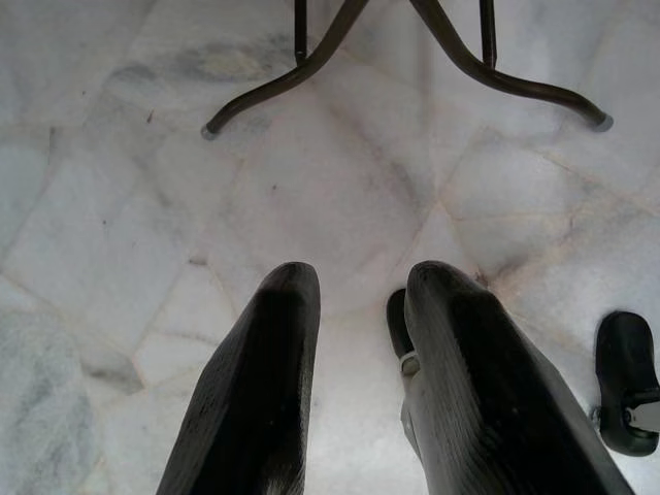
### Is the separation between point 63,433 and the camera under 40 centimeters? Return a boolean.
False

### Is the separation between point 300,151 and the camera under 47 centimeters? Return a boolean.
False

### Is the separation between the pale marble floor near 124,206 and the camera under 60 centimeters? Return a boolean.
False

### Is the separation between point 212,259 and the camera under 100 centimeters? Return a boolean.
True

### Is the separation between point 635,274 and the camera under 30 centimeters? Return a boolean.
False

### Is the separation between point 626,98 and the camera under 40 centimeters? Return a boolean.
False

